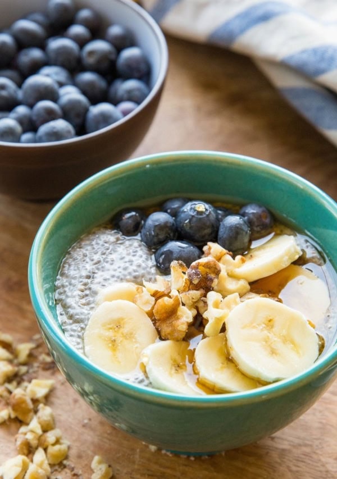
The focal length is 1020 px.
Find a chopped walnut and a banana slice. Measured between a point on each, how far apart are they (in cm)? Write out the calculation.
Chopped walnut: at (172, 317), depth ≈ 34.2 cm
Banana slice: at (270, 340), depth ≈ 34.0 cm
Difference across the image ≈ 3.4 cm
Depth difference = 34.2 - 34.0 = 0.2 cm
Total distance = √(difference across the image² + depth difference²) = √(3.4² + 0.2²) = 3.4 cm
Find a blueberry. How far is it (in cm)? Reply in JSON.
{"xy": [176, 254], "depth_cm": 36.9}
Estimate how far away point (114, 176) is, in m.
0.382
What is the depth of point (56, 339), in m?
0.325
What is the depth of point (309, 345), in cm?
33.8
